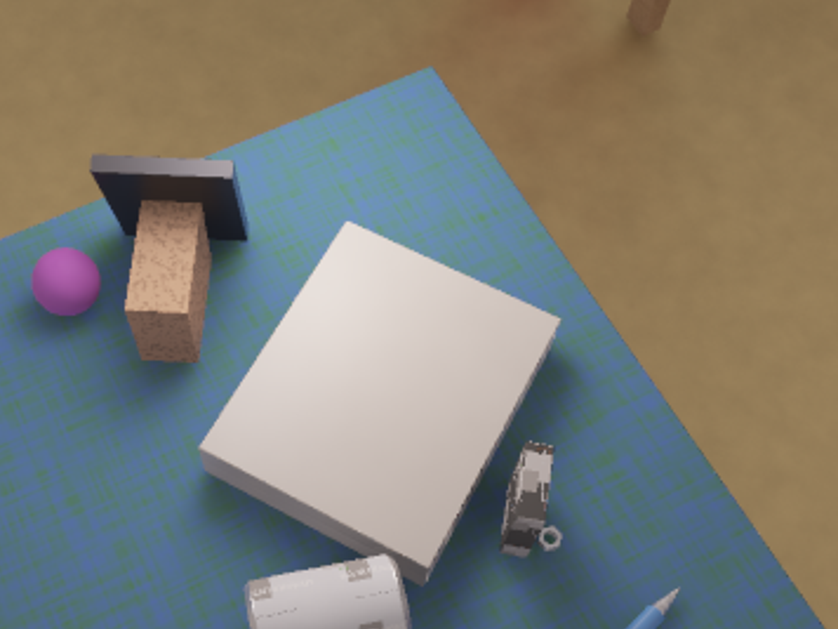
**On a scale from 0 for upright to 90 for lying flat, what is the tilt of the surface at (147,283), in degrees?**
90 deg.

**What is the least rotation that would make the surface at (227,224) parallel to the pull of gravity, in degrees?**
14 deg.

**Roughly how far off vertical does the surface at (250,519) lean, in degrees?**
90 deg.

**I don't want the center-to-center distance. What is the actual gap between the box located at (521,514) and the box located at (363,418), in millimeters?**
21 mm.

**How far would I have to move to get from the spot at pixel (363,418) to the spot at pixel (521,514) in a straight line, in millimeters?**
146 mm.

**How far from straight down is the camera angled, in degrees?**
30 deg.

